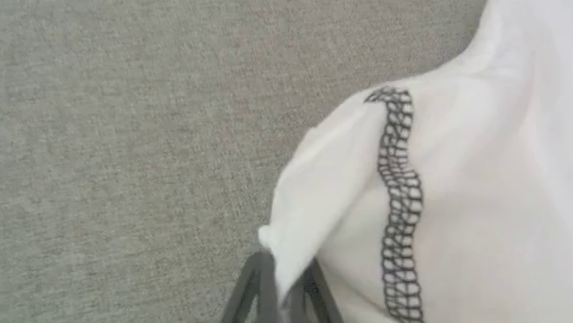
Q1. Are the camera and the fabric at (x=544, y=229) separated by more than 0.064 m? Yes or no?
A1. yes

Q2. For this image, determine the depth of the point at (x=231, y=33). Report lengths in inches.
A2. 7.4 in

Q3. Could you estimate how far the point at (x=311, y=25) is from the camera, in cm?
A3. 19.6 cm

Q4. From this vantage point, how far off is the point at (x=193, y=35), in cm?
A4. 18.6 cm

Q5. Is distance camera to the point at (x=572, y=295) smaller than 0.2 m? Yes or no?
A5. yes

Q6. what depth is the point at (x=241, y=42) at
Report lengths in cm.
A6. 18.6 cm

